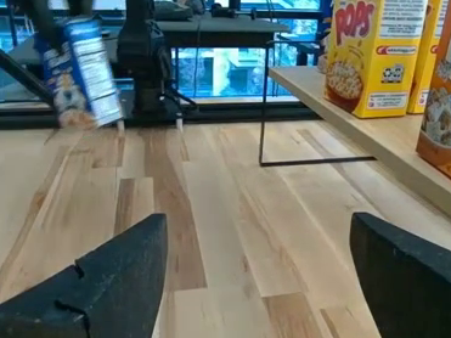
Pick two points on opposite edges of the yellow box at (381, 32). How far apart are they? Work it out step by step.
True size ≈ 7.5 cm
Edges: (333, 25), (419, 38)
Size in pixels = sqrt((419 - 333)^2 + (38 - 25)^2) = 87 px
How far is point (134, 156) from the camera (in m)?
0.616
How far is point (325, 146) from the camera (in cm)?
67.6
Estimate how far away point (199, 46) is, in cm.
113.0
